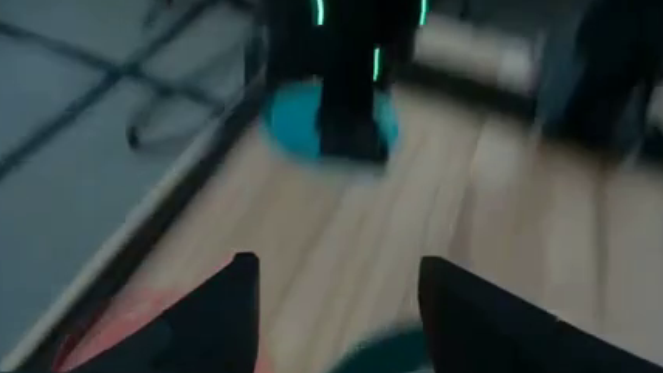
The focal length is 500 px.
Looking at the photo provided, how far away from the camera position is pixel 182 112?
6.490ft

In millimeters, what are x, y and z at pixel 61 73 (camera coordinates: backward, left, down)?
(-2045, 1138, -476)

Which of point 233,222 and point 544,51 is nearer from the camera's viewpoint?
point 233,222

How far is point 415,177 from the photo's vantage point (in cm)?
55.4

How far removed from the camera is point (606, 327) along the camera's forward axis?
450 mm

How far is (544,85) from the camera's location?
2.128ft

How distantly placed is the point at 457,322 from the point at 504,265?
0.425m

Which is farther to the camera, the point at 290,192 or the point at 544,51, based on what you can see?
the point at 544,51

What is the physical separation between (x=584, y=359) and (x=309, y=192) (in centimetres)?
46.0

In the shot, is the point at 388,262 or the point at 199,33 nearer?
the point at 388,262

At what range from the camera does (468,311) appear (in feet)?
0.271

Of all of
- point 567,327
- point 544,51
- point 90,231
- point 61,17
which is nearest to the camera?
point 567,327

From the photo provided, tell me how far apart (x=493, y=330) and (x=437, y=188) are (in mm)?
481

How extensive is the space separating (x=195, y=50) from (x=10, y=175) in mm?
977

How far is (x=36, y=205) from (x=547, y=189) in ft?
5.200

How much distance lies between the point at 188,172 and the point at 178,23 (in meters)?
2.134

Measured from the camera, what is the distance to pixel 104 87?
6.629 ft

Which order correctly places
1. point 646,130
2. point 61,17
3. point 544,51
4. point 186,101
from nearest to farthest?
point 646,130
point 544,51
point 186,101
point 61,17

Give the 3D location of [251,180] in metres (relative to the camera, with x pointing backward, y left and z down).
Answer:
(-0.522, 0.084, -0.006)

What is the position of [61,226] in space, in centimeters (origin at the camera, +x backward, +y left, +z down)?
(-154.1, 86.2, 12.8)

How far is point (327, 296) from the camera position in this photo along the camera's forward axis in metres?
0.435

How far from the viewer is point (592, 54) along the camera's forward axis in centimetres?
56.8

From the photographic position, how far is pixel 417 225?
50.6 centimetres
